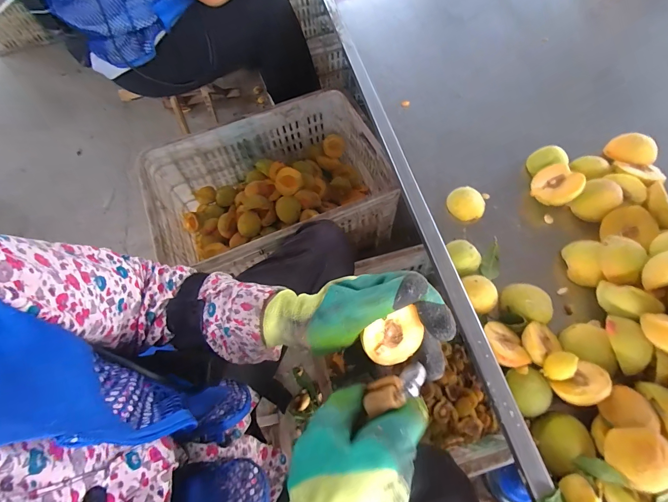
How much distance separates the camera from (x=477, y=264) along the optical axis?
46.7 cm

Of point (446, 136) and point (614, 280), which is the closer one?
point (614, 280)

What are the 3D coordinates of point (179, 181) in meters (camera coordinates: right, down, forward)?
(-0.406, -0.183, 0.885)

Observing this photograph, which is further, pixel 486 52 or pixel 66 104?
pixel 66 104

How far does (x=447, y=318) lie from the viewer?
0.903ft

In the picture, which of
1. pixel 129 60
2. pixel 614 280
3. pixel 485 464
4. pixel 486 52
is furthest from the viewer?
pixel 129 60

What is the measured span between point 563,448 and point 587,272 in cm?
22.5

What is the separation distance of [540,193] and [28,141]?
164.4 cm

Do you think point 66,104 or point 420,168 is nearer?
point 420,168

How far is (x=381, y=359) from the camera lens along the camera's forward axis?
28.4cm

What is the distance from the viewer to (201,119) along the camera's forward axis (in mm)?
1221

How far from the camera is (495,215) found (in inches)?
20.53

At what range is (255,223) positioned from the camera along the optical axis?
0.837 meters

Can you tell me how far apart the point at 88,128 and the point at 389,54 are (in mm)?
1130

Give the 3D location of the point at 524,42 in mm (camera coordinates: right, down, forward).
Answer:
(401, -438, 695)

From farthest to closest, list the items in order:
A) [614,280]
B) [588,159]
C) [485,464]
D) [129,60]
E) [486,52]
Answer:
1. [129,60]
2. [486,52]
3. [588,159]
4. [485,464]
5. [614,280]

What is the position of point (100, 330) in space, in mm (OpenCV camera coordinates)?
(-195, 67, 282)

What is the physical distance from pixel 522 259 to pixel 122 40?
0.928m

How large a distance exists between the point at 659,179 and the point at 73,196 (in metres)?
1.515

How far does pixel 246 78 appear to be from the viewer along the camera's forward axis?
4.254 feet

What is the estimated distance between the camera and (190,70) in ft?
2.672

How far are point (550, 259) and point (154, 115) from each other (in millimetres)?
1333

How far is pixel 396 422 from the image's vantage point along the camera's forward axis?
9.45 inches
